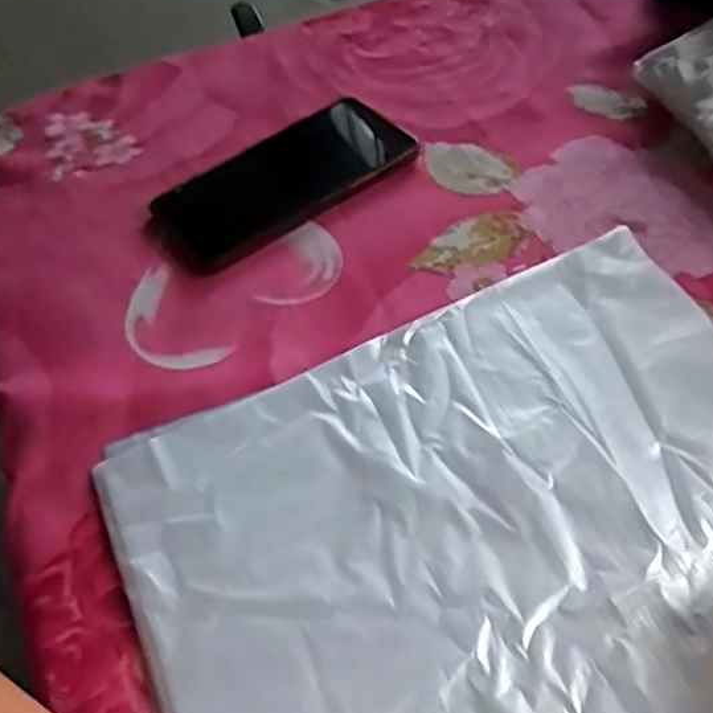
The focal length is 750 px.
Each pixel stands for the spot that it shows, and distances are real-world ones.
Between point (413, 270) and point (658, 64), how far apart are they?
0.216m

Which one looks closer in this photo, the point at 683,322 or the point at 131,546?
the point at 131,546

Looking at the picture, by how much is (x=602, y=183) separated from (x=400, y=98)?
15.5 cm

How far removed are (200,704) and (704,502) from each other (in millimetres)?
226

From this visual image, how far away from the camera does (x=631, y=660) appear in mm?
289

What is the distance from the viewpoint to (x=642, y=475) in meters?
0.332

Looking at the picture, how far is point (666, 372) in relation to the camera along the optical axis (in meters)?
0.364

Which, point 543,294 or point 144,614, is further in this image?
point 543,294

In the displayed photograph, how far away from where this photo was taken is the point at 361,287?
0.423m

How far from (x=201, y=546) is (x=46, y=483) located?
0.306 ft

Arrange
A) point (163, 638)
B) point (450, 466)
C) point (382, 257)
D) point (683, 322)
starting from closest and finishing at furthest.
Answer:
point (163, 638), point (450, 466), point (683, 322), point (382, 257)

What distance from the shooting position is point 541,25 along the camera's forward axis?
55.8 centimetres

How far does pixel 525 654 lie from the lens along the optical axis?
0.963 feet

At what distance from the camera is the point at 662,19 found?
561 mm

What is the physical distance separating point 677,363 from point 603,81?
243 mm

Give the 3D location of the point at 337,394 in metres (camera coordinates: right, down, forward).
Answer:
(-0.009, 0.019, 0.370)

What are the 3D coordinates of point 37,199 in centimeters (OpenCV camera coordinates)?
(-21.2, -10.4, 49.3)

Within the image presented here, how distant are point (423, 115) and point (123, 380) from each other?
0.883 feet

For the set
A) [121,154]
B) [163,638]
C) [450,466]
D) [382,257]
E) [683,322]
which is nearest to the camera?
[163,638]

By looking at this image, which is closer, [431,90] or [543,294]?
[543,294]

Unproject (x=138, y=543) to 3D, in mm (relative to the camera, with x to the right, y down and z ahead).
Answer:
(-98, 84, 332)

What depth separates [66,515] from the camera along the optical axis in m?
0.352

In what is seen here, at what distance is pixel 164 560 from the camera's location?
328 mm
